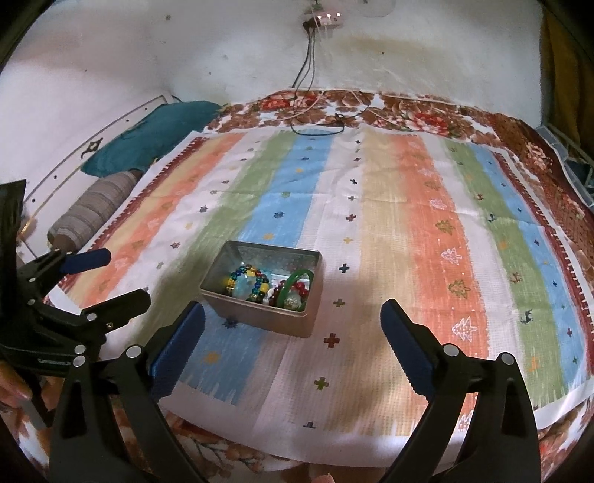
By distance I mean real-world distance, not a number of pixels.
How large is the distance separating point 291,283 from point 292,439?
0.688ft

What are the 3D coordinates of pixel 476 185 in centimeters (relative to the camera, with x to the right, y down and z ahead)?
(46.7, -14.8, 44.2)

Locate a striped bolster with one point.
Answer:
(92, 212)

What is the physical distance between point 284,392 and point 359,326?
123mm

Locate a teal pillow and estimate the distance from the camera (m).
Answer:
(156, 130), 0.751 m

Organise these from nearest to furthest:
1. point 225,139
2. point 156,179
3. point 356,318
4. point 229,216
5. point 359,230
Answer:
point 356,318 < point 359,230 < point 229,216 < point 156,179 < point 225,139

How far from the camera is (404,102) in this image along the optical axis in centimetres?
73.7

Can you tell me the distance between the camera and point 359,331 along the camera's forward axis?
10.36 inches

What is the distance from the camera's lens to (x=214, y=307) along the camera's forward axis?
288mm

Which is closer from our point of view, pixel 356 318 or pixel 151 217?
pixel 356 318

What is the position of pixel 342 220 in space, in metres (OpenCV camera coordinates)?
(0.083, -0.041, 0.408)

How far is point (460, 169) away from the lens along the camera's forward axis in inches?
19.36

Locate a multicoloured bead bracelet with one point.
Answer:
(264, 288)

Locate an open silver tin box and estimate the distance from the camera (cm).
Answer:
(255, 311), 25.3 cm

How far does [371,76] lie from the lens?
0.768 m

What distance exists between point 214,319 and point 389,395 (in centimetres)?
25.2

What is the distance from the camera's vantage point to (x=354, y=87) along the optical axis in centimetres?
83.3

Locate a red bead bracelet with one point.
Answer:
[303, 288]

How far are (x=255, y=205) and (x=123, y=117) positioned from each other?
101.4 cm

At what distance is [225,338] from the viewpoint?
278 millimetres

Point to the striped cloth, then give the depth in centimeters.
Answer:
(408, 208), 40.8 centimeters

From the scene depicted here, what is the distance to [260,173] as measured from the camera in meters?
0.567

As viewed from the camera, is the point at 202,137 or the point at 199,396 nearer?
the point at 199,396
